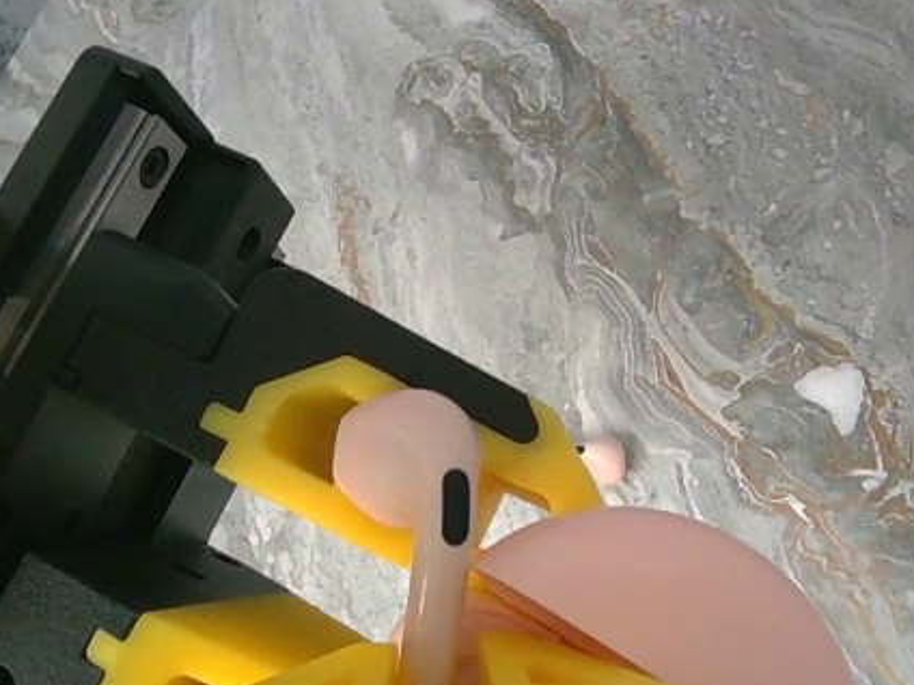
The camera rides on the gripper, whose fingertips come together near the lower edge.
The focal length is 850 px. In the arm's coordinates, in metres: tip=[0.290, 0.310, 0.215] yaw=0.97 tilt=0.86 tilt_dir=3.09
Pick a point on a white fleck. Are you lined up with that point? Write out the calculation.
White fleck: pixel (833, 395)
Where the gripper would land if lowered vertically: (439, 674)
Gap right in the image ≈ 0.026 m
Gap up in the image ≈ 0.064 m
Image right, in the arm's axes = (cos(yaw), sin(yaw)) = (cos(0.97), sin(0.97)) = (0.565, 0.825)
Image up, in the arm's axes = (-sin(yaw), cos(yaw)) = (-0.825, 0.565)
Move = gap right × image right + gap up × image up = 0.026 × (0.565, 0.825) + 0.064 × (-0.825, 0.565) = (-0.038, 0.058) m
Goal = tip + move = (0.290, 0.310) + (-0.038, 0.058) = (0.252, 0.368) m
Distance to move = √((-0.038)² + 0.058²) = 0.069 m
Lined up (within 0.02 m)? 0.069 ≥ 0.02, so no
